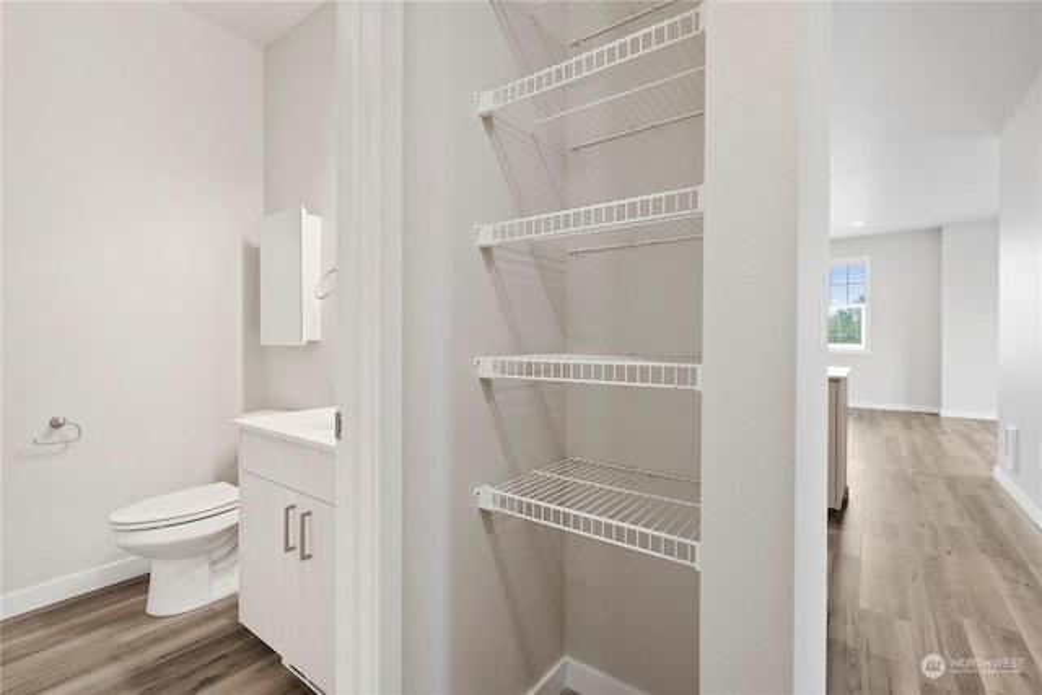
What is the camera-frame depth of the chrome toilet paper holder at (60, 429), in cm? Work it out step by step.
Edge pixels: (34, 437), (82, 435)
True size across the line of sight ≈ 21.1 cm
Size in pixels = √((82 − 34)² + (437 − 435)²) = 48 px
Focal length ≈ 510 px
Depth = focal length × true size / size in pixels = 510 × 21.1 / 48 = 224.2 cm
